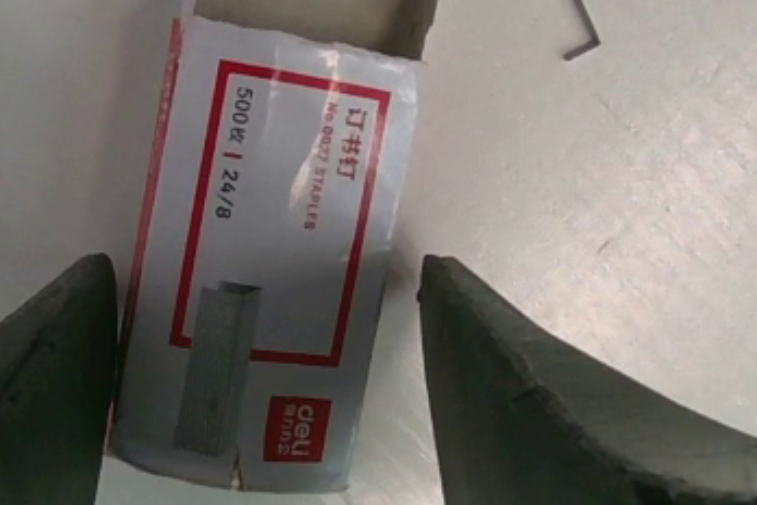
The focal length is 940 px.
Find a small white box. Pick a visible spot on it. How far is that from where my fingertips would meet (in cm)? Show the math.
Where the fingertips would meet: pixel (268, 280), depth ~ 14.9 cm
Small white box: pixel (283, 140), depth ~ 13.6 cm
Forward = object depth - fingertip depth = 13.6 - 14.9 = -1.3 cm
Right of the fingertips ~ 0.2 cm
Down from the fingertips ~ -2.2 cm
Distance = sqrt(forward**2 + right**2 + down**2) = sqrt((-1.3)**2 + 0.2**2 + (-2.2)**2) = 2.6 cm
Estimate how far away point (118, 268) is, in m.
0.153
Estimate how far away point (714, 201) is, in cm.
15.9
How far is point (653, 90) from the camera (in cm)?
15.7
